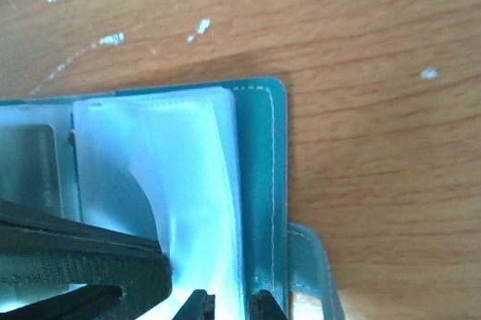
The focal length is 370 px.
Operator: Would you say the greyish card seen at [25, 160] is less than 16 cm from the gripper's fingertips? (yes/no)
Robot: yes
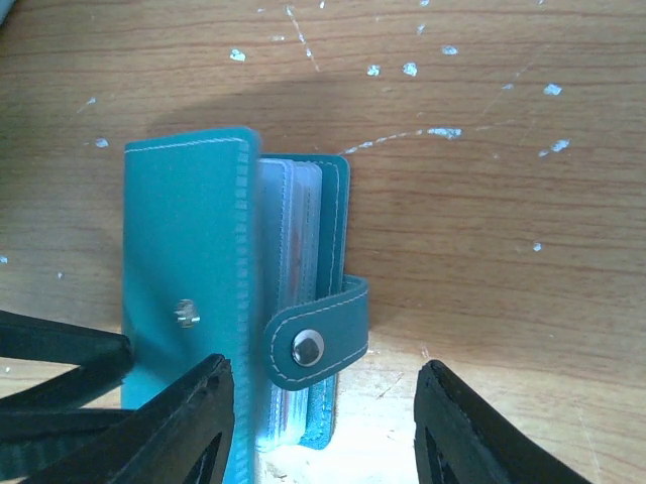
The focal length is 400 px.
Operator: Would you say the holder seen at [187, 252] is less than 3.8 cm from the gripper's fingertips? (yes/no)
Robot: no
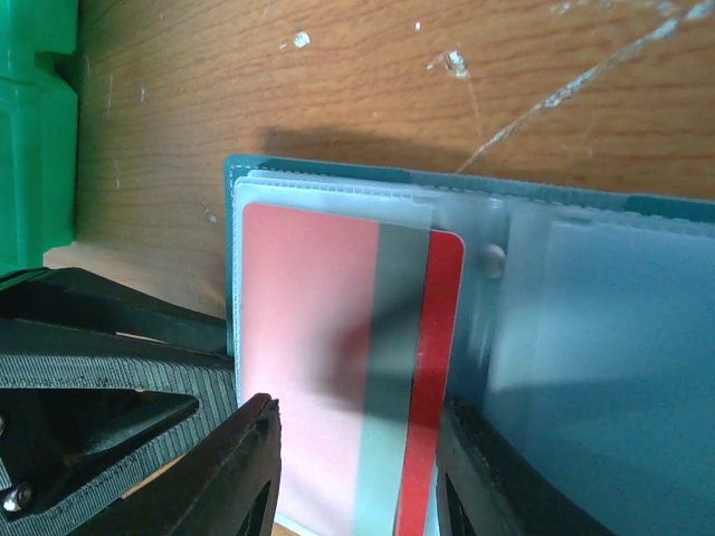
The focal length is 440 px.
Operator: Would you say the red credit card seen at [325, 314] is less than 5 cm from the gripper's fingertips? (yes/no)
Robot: yes
